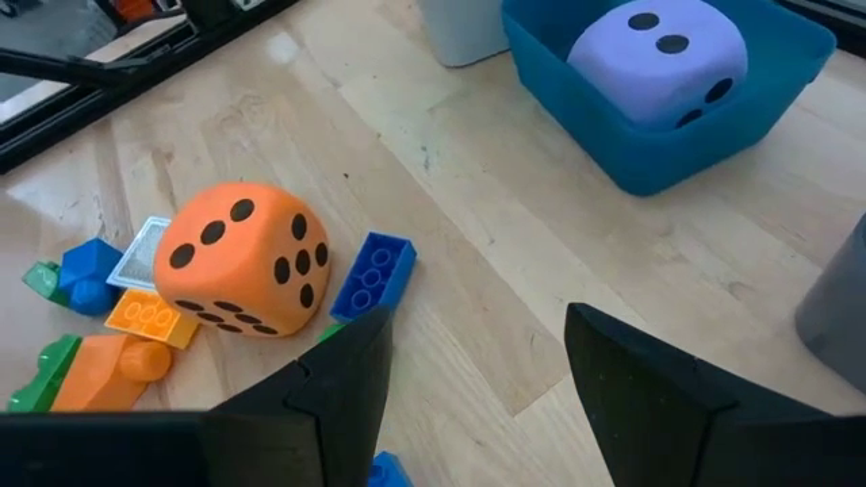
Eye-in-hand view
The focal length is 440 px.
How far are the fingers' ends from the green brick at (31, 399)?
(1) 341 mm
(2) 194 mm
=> 1
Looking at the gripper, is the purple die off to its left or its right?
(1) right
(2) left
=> 1
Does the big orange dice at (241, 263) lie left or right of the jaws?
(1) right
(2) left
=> 2
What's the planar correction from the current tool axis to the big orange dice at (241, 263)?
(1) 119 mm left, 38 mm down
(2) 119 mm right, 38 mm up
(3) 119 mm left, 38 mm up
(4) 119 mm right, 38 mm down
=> 1
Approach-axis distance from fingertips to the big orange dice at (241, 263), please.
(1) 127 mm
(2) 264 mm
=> 1
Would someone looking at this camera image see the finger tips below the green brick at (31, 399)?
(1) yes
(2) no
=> 2
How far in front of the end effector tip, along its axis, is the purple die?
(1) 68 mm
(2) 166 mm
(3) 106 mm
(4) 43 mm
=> 2
